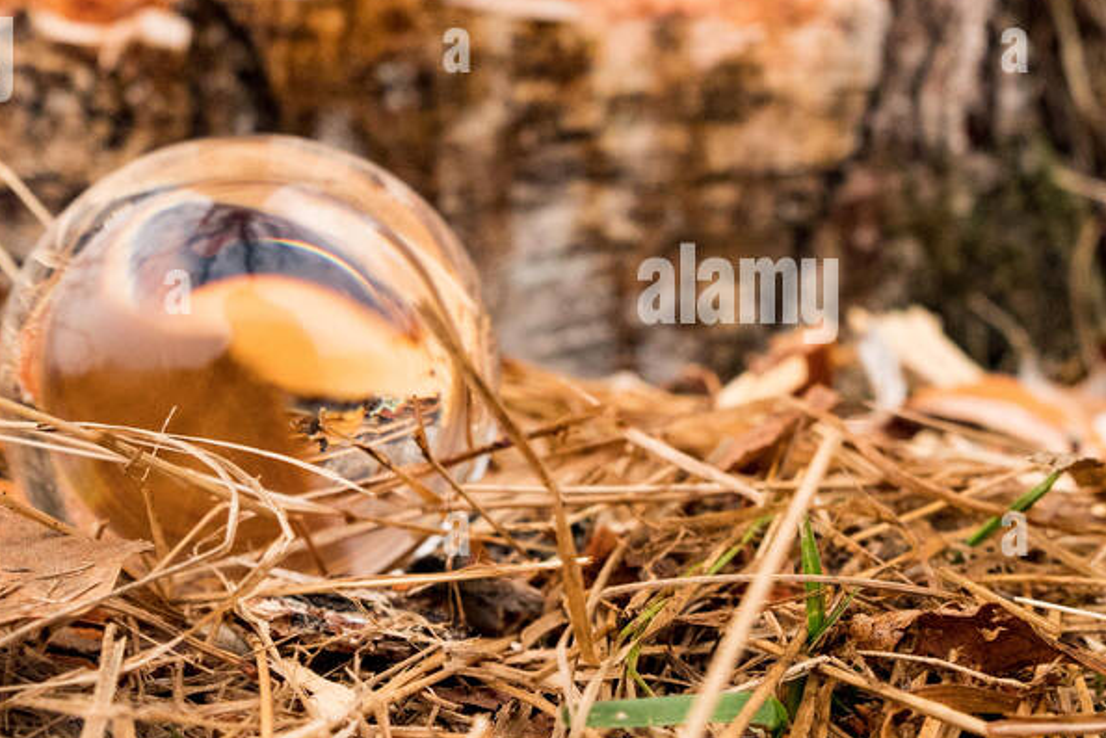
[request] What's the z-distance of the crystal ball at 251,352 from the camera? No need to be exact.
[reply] The crystal ball at 251,352 is at a depth of 27 cm.
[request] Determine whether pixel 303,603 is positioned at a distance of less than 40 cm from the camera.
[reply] Yes.
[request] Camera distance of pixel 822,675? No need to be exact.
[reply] The distance between the lens and pixel 822,675 is 24 cm.
